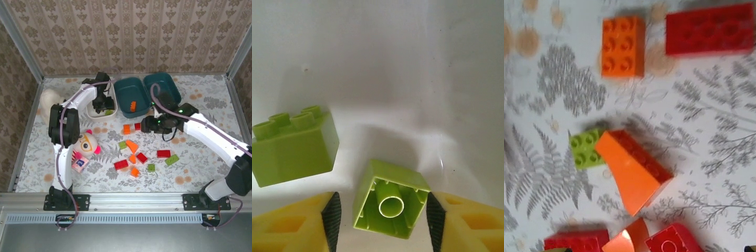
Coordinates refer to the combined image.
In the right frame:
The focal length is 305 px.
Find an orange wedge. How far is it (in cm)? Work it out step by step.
Pixel: (634, 169)
Edges: (596, 142), (652, 195)
Size in the image = sqrt((652 - 596)^2 + (195 - 142)^2) = 77 px
Real size: about 6.3 cm
Depth = focal length * real size / size in the image = 305 * 6.3 / 77 = 25.0 cm
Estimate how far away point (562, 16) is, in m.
0.29
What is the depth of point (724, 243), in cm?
25.2
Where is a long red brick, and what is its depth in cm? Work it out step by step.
Pixel: (709, 29)
Edges: (665, 36), (755, 27)
Size in the image = sqrt((755 - 665)^2 + (36 - 27)^2) = 90 px
Real size: about 6.5 cm
Depth = focal length * real size / size in the image = 305 * 6.5 / 90 = 22.0 cm
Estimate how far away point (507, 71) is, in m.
0.32
